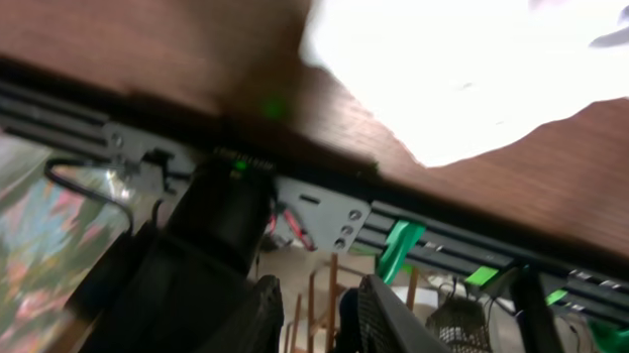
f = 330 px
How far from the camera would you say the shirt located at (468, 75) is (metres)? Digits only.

0.183

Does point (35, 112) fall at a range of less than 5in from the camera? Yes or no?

no

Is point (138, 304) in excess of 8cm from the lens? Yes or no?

yes

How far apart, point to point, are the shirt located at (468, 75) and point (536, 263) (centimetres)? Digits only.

16.9

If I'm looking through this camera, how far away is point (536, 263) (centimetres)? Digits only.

25.3

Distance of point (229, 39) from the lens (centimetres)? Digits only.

20.0

